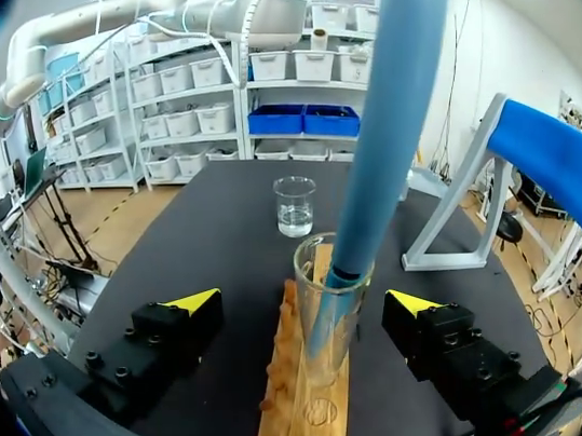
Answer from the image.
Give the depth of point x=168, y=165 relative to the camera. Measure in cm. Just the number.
194
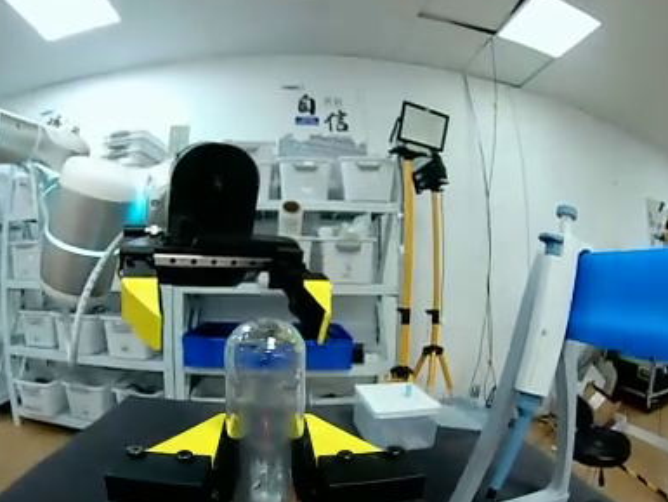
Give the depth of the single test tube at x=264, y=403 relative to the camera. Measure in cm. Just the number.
11
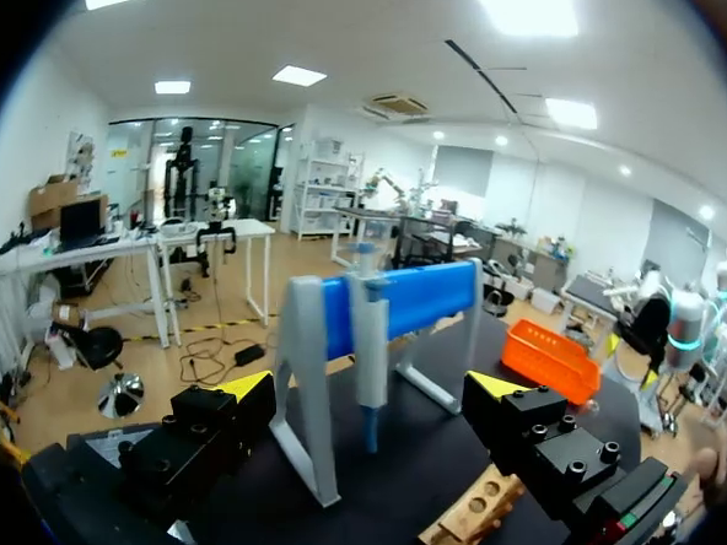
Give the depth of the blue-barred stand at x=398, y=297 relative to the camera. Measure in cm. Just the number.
26
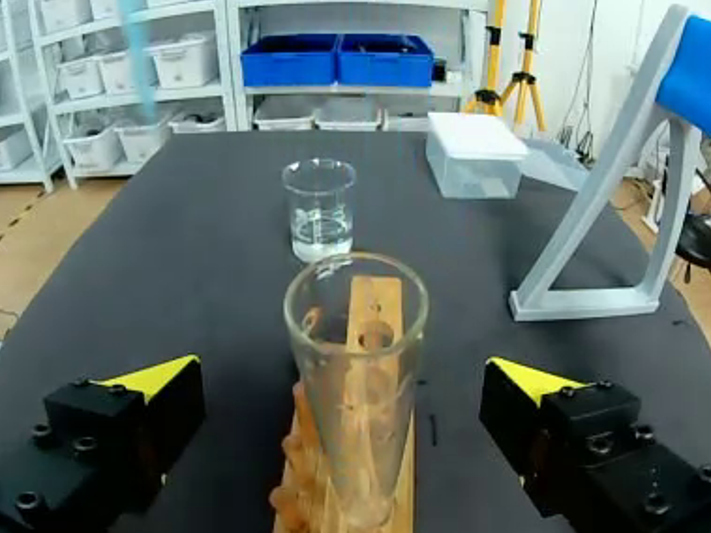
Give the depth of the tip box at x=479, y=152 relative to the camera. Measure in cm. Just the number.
43
